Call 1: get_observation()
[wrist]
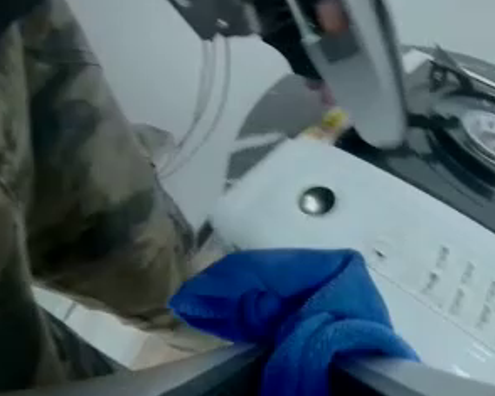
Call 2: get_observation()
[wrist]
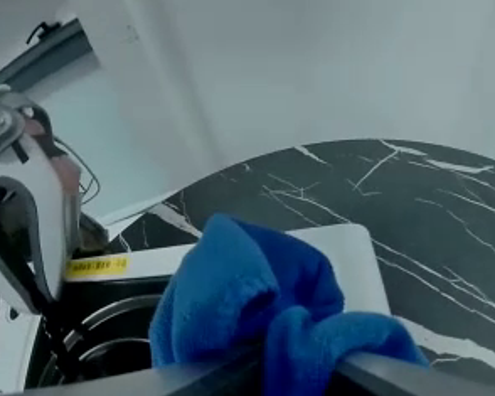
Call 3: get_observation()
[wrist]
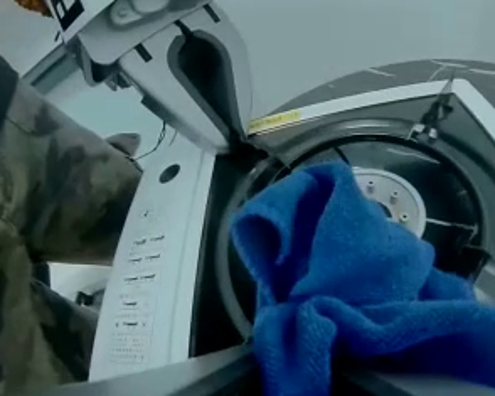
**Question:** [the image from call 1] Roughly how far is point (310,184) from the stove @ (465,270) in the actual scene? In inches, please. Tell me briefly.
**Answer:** 4 in

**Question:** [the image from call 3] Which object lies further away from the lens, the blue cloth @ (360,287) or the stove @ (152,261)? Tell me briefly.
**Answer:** The stove is further.

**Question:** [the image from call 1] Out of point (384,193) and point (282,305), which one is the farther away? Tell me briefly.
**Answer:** Farther: point (384,193)

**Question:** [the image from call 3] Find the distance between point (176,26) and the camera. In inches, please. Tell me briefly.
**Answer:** 7 in, roughly.

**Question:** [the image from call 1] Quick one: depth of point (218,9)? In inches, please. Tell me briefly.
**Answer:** 5 in or so.

